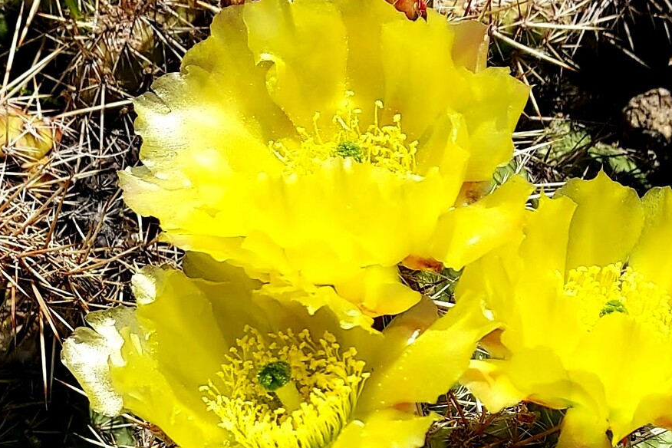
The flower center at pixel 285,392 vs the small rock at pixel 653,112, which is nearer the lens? the flower center
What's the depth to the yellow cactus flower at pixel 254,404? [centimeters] 22.5 centimeters
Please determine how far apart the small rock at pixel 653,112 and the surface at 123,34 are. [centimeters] 11.2 centimeters
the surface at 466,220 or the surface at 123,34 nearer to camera the surface at 466,220
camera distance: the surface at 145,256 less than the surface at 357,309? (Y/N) N
